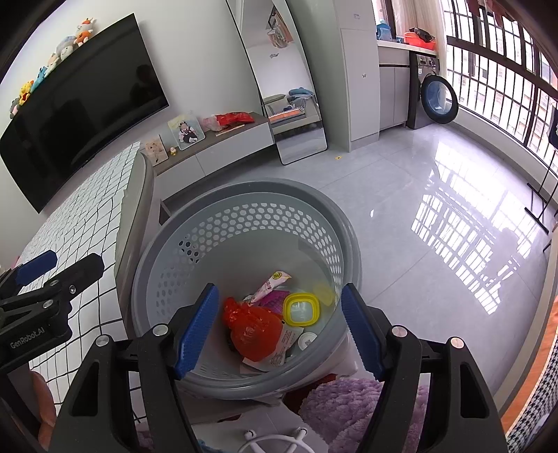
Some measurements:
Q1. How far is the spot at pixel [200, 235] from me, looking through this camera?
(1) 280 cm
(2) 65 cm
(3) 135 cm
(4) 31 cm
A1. 4

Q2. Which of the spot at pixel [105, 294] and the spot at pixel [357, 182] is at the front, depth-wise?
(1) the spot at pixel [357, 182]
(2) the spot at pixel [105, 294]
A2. 2

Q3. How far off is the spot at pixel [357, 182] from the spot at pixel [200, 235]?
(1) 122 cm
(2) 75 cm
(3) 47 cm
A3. 1

